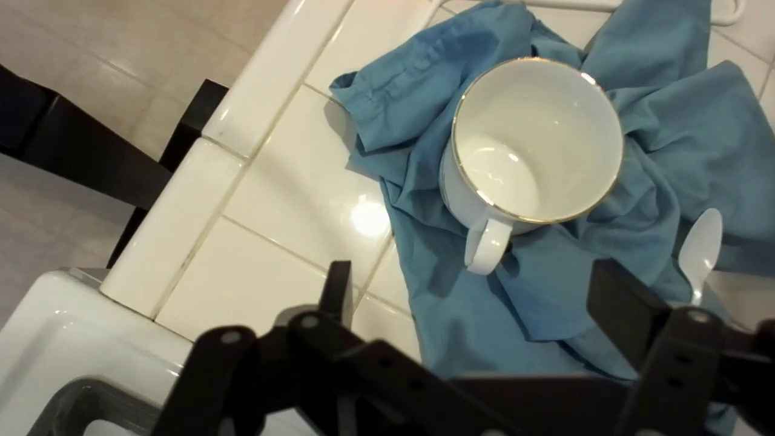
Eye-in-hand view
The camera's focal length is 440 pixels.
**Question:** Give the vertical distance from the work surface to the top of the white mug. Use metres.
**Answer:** Its top is 0.102 m up.

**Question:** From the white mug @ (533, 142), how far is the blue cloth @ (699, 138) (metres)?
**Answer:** Approximately 0.127 m.

